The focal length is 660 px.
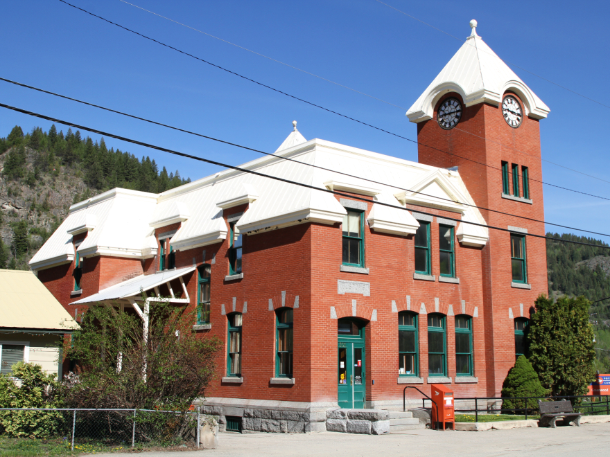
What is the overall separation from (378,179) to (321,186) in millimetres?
2771

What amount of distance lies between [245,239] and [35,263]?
16.0m

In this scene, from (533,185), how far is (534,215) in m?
1.32

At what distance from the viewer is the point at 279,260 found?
22.1 meters

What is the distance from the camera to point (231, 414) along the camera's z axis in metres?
22.6

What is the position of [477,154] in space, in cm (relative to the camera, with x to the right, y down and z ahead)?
(696, -297, 2647)

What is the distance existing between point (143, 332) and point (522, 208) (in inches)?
653

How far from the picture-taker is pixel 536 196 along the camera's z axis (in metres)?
28.0

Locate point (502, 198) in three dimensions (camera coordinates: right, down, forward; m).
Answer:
(7.95, -1.21, 26.44)

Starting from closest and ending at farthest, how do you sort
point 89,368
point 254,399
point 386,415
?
1. point 386,415
2. point 254,399
3. point 89,368

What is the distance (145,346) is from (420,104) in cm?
1770

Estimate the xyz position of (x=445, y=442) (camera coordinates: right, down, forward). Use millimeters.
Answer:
(3519, 5361, 16501)

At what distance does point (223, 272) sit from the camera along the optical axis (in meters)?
24.7

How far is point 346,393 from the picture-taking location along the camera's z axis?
21276mm

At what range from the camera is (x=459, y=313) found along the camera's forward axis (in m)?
24.6

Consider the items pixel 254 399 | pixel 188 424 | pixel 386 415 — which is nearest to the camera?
pixel 188 424

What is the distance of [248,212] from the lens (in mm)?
23712

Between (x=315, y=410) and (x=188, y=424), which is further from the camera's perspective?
(x=315, y=410)

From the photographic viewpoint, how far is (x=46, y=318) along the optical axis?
20816 mm

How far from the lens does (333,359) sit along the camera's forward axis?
20.8 metres

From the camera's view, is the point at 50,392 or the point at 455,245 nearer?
the point at 50,392

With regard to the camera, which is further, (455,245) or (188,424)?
(455,245)

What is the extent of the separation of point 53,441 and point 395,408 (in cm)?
1086
